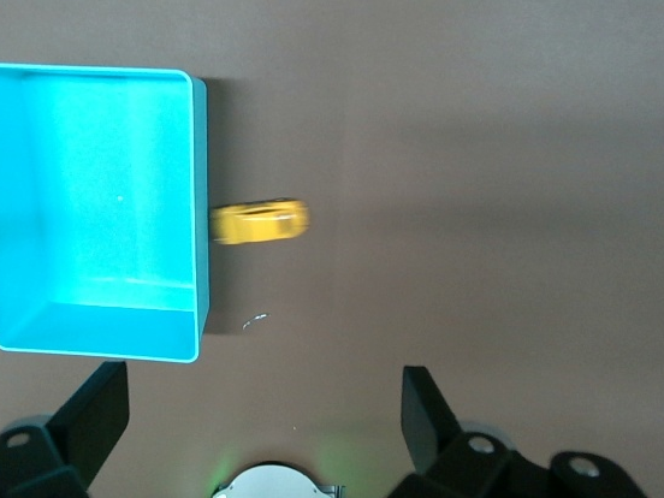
1. Before grasping the car, does the gripper need to go left?
yes
2. Would a 7 inches advance of the TCP along its approach vector fall short of the car?
yes
